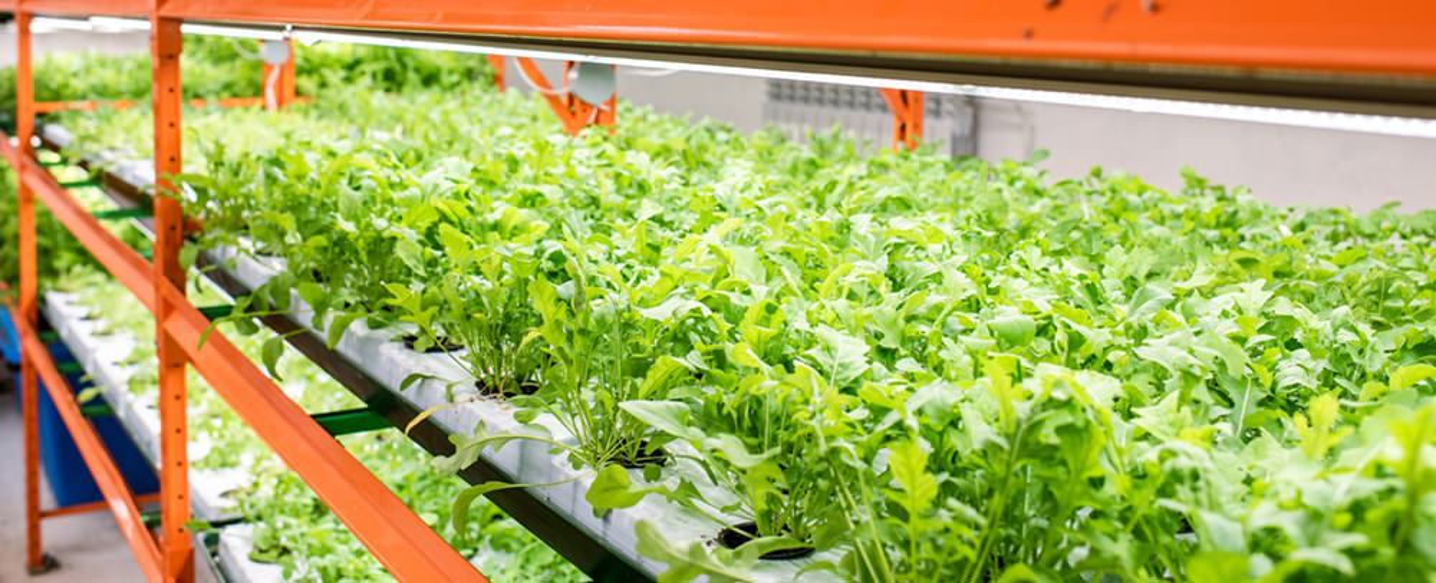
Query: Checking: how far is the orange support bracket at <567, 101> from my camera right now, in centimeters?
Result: 482 centimetres
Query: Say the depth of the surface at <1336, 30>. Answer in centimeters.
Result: 214 centimetres
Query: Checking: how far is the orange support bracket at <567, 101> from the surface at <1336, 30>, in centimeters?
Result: 293 centimetres
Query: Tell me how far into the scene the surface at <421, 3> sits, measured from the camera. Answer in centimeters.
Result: 279 centimetres
